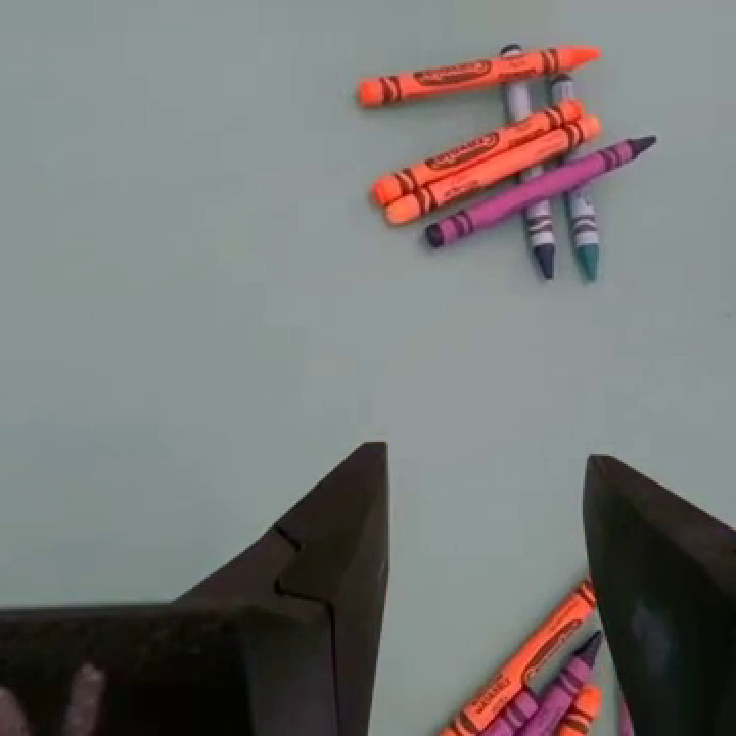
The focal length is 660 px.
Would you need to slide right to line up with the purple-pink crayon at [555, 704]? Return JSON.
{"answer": true}
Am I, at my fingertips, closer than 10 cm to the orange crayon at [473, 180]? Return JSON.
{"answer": false}
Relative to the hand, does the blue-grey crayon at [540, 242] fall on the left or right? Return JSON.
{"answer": "right"}
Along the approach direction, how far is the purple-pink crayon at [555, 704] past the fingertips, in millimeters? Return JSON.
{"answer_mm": 70}
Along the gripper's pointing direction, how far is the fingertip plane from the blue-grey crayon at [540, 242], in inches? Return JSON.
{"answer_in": 5.9}
